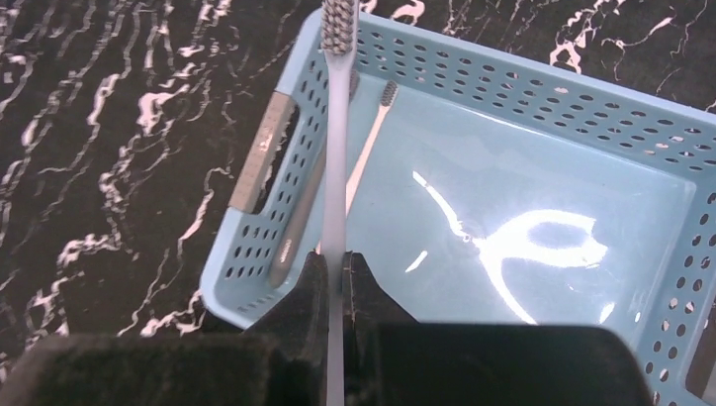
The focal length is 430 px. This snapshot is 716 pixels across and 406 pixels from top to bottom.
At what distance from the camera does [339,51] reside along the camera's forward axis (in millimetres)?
131

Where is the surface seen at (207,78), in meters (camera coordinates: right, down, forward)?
(-0.134, -0.110, 0.375)

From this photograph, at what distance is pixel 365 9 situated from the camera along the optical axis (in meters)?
0.359

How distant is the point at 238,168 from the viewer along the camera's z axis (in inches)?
14.25

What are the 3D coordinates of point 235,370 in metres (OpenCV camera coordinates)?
(-0.009, 0.013, 0.032)

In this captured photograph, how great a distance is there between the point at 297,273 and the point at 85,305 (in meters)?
0.200

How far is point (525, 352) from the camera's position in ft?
0.109

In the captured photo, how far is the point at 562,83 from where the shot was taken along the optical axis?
0.254 metres

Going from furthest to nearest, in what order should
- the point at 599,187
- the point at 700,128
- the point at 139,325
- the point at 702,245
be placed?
1. the point at 139,325
2. the point at 599,187
3. the point at 702,245
4. the point at 700,128

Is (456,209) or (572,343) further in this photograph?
(456,209)

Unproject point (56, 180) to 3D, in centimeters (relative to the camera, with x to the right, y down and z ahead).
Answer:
(-28.2, -2.1, 38.9)

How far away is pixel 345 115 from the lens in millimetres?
134

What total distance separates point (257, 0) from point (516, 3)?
0.714 feet

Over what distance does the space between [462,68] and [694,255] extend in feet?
0.630

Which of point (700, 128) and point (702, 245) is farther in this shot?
point (702, 245)

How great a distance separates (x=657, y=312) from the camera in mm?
293

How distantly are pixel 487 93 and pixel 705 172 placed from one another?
15.2 centimetres

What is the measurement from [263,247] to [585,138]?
245 millimetres

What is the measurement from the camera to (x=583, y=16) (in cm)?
33.2

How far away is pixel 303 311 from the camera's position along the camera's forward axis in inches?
3.57

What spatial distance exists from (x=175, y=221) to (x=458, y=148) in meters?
0.245

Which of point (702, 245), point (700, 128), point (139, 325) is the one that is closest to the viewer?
point (700, 128)

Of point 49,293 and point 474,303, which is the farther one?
point 49,293
